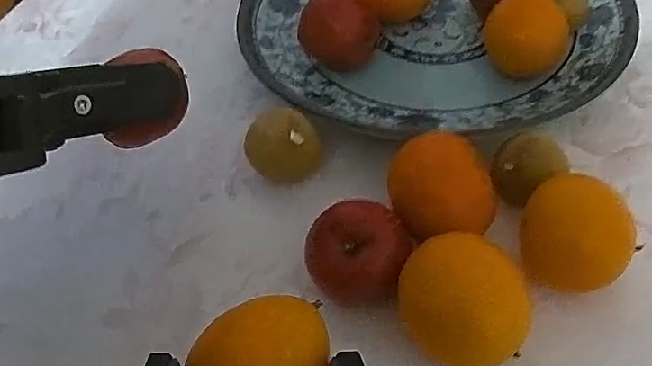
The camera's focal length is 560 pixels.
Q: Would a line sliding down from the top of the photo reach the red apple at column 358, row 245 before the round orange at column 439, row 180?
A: No
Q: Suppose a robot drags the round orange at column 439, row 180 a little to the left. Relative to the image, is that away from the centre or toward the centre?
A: Toward the centre
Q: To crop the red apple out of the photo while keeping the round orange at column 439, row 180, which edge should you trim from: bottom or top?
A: Bottom
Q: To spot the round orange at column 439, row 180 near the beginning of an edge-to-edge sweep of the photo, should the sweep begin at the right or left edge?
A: Right
